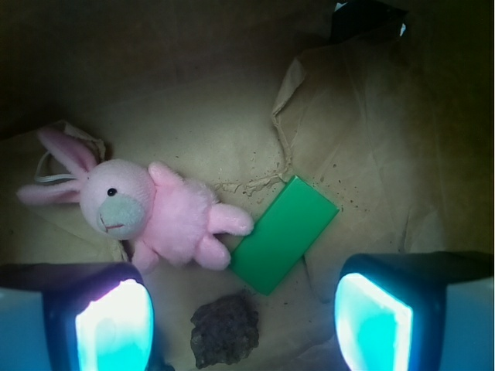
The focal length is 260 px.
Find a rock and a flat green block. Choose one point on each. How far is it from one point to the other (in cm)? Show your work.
Rock: at (225, 330), depth ≈ 13.0 cm
Flat green block: at (285, 234), depth ≈ 13.3 cm
Difference across the image ≈ 5.9 cm
Depth difference = 13.3 - 13.0 = 0.3 cm
Distance = √(difference across the image² + depth difference²) = √(5.9² + 0.3²) = 5.9 cm
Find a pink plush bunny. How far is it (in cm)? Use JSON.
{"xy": [143, 209], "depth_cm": 11.1}
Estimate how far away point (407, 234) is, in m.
0.149
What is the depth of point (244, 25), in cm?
12.4
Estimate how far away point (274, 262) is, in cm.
13.5
